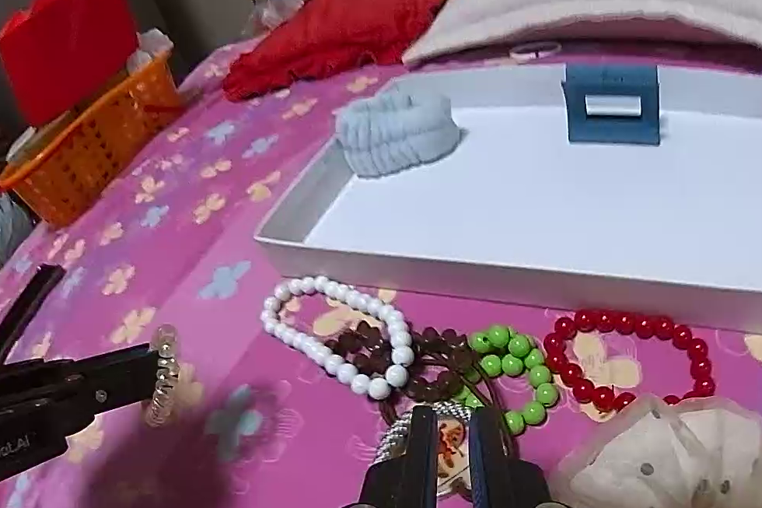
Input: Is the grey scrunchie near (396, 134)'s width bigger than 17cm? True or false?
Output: False.
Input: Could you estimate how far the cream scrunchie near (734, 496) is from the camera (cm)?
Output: 12.3cm.
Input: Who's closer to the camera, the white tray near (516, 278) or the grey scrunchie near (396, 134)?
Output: The white tray.
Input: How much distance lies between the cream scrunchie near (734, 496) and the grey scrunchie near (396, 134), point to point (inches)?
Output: 11.5in.
